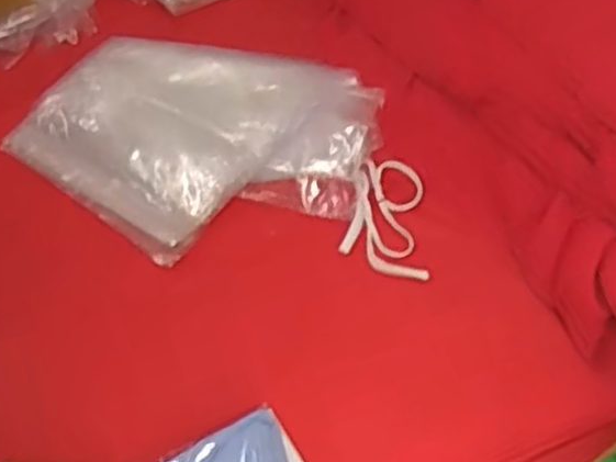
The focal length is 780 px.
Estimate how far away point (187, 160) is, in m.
0.778
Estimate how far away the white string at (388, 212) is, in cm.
73.0
